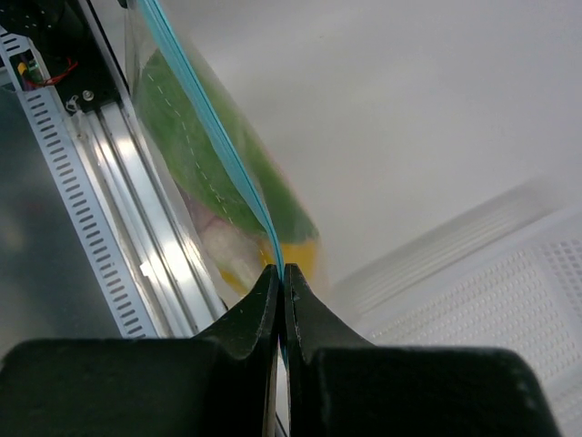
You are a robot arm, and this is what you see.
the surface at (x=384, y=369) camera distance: 3.3 cm
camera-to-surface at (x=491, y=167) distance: 50.8 cm
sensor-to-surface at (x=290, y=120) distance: 49.0 cm
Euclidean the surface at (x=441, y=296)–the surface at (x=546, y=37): 42.8 cm
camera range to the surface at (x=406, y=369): 3.3 cm
